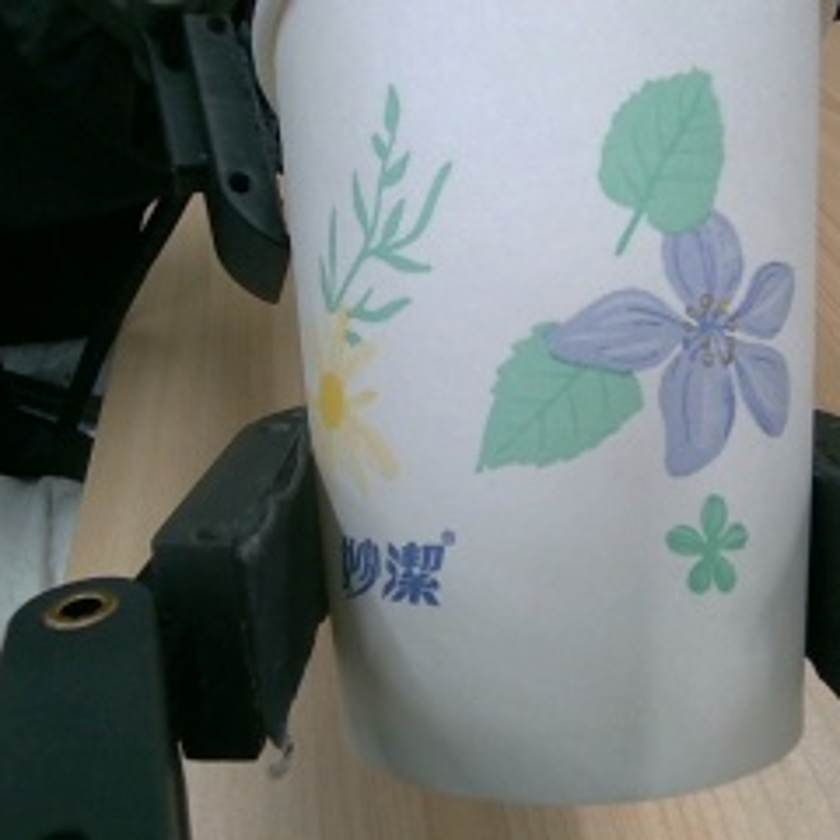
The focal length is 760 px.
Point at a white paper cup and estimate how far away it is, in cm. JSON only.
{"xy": [551, 152], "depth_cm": 6.6}
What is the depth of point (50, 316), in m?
0.434
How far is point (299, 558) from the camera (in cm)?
7.9
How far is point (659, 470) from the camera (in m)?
0.071
